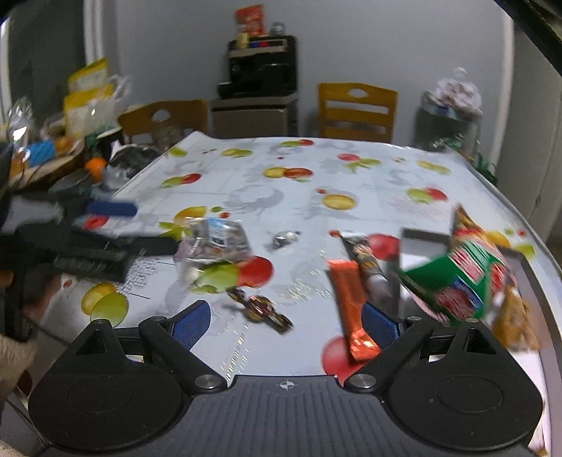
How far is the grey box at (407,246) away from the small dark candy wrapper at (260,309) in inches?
7.5 inches

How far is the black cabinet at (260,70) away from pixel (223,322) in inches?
53.8 inches

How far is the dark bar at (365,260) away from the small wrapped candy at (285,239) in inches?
4.2 inches

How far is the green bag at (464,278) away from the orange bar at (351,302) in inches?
4.3 inches

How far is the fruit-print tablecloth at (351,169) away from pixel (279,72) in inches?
39.2 inches

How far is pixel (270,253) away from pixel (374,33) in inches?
57.3 inches

